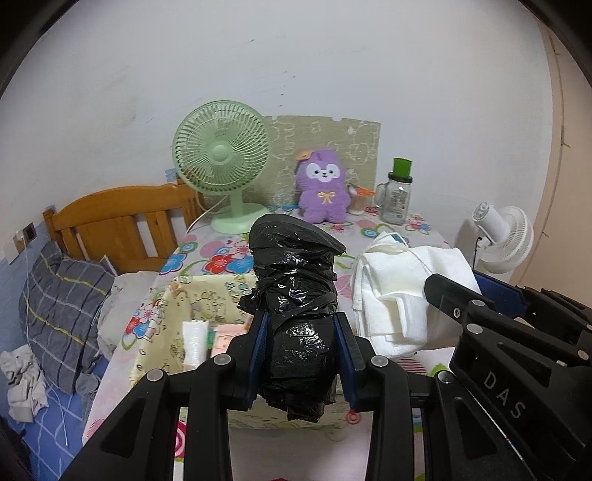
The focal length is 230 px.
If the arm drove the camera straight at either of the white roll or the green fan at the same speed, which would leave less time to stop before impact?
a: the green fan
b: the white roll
b
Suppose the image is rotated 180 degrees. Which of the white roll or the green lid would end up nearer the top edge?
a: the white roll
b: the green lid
a
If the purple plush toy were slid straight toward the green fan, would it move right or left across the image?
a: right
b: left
b
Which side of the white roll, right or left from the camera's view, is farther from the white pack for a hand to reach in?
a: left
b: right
a
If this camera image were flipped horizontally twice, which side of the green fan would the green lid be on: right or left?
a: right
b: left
a
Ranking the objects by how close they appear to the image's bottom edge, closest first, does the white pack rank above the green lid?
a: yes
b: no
a
